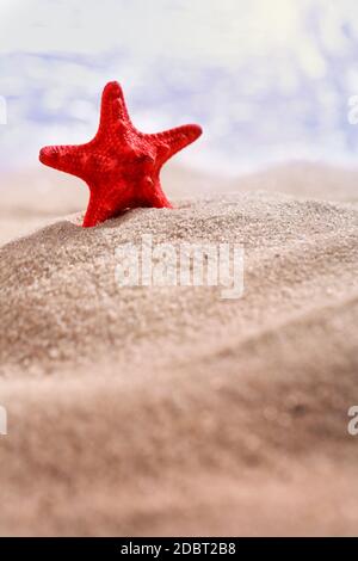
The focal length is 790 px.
**farther from camera: point 147,473 than the red starfish near 119,160?**
No.

**Tell me the distance between the camera and point 60,481. In inches, please.**
8.1 inches.

**Quick check: how far is point 352,320 from the red starfish near 119,160? In inches, please.**
4.6 inches.

**Does point 130,438 fall at a range of less than 3.9 inches from the camera?**
No.

**how far is it point 147,473 to point 130,438
In inches, please.**
0.4 inches.

**Quick one: depth of point 352,320? In inches, please.**
9.3 inches.

